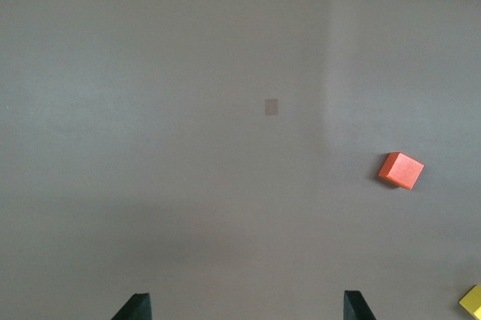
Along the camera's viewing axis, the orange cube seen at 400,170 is 56 centimeters out.
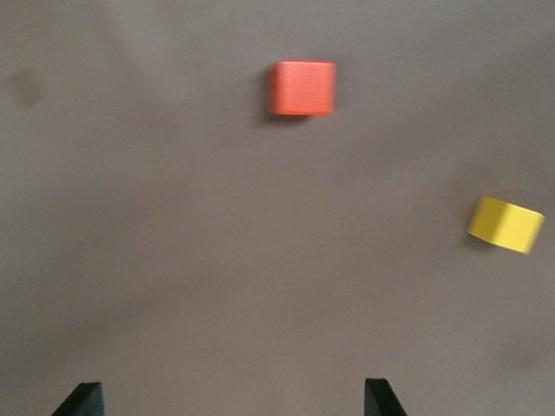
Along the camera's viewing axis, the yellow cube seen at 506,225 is 50 centimeters out.
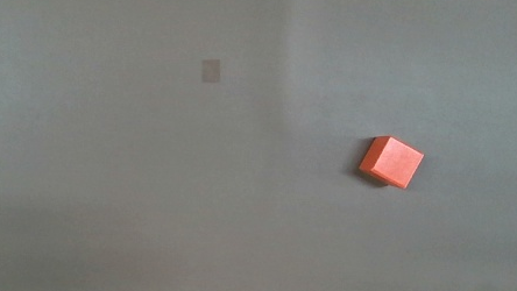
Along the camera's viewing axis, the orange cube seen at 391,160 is 55 centimeters out.
